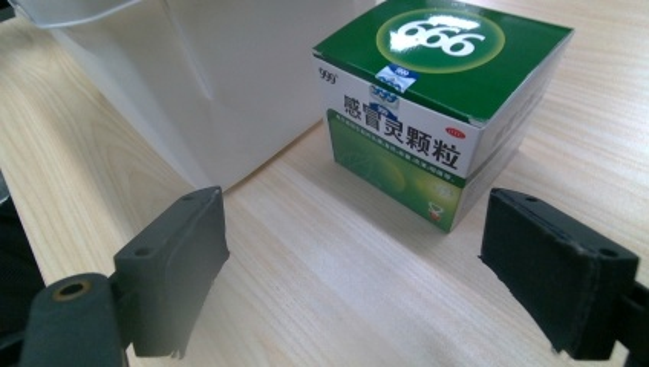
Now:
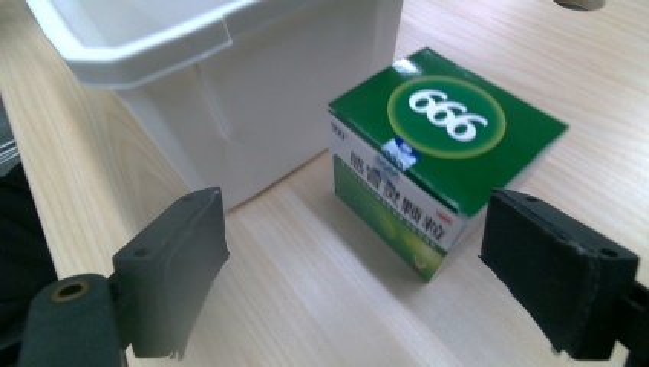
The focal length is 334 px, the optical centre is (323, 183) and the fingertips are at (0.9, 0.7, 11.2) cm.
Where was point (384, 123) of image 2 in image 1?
[375, 54]
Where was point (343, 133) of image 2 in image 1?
[333, 76]
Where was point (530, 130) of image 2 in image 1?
[532, 37]
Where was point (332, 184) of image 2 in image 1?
[331, 151]
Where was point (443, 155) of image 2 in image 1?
[442, 71]
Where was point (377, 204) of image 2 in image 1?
[380, 150]
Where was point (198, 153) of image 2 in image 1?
[182, 118]
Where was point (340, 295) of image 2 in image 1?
[355, 260]
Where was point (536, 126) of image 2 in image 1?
[538, 33]
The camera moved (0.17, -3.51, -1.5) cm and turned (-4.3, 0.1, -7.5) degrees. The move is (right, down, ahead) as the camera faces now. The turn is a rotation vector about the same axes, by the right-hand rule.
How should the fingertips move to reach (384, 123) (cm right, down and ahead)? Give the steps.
Match in image 1: (375, 54)
Lens distortion: small
With the camera's turn undone = (375, 54) rotated by (4.3, -0.1, 7.5) degrees = (395, 33)
Parallax in y = 33 - 123 = -90 px
Pixels from centre = 33 - 183 = -150 px
Depth = (focal length * move down - pixels from centre * move ahead) / parallax = (334 * (-3.51) - (-150) * (-1.5)) / (-90) = (-1172.34 - 225) / (-90) = -1397.34 / (-90) = 15.5 cm
Right of the camera = (x - centre x) * depth / focal length = (384 - 323) * 15.5 / 334 = 2.8 cm
Down from the camera = (y - centre y) * depth / focal length = (123 - 183) * 15.5 / 334 = -2.8 cm
Offset = (right, down, depth) - fingertips = (2.8, -2.8, 15.5) - (0.9, 0.7, 11.2) = (1.9, -3.5, 4.3) cm
Would the fingertips close on that exact spot? no
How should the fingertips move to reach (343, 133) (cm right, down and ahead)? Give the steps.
Match in image 1: (333, 76)
Lens distortion: small
With the camera's turn undone = (333, 76) rotated by (4.3, -0.1, 7.5) degrees = (349, 50)
Parallax in y = 50 - 133 = -83 px
Pixels from centre = 50 - 183 = -133 px
Depth = (focal length * move down - pixels from centre * move ahead) / parallax = (334 * (-3.51) - (-133) * (-1.5)) / (-83) = (-1172.34 - 199.5) / (-83) = -1371.84 / (-83) = 16.5 cm
Right of the camera = (x - centre x) * depth / focal length = (343 - 323) * 16.5 / 334 = 1.0 cm
Down from the camera = (y - centre y) * depth / focal length = (133 - 183) * 16.5 / 334 = -2.5 cm
Offset = (right, down, depth) - fingertips = (1.0, -2.5, 16.5) - (0.9, 0.7, 11.2) = (0.1, -3.2, 5.3) cm
Would the fingertips close on that exact spot? no
